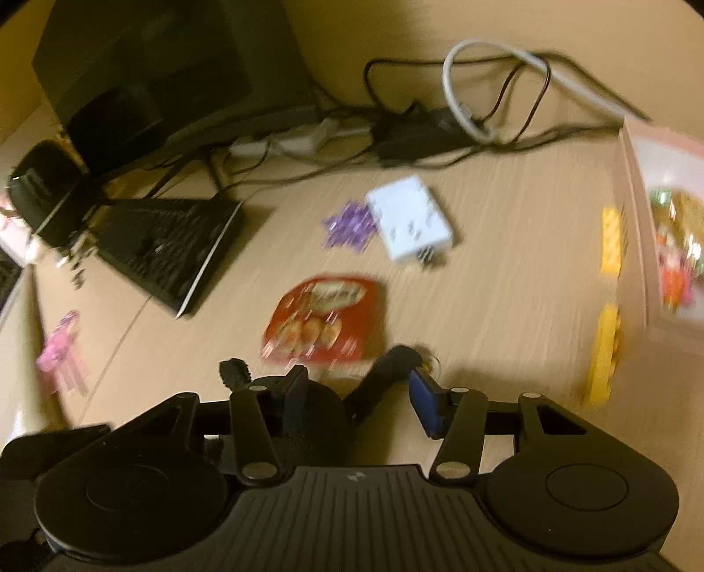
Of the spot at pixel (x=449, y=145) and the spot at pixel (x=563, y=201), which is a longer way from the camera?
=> The spot at pixel (x=449, y=145).
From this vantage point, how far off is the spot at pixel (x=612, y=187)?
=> 215 millimeters.
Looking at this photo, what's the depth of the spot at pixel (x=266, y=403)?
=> 97 millimeters.
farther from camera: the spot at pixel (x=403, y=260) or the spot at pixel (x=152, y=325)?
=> The spot at pixel (x=152, y=325).
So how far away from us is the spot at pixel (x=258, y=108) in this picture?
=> 256 millimeters.
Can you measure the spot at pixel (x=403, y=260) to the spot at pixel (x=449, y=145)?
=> 151 millimeters.
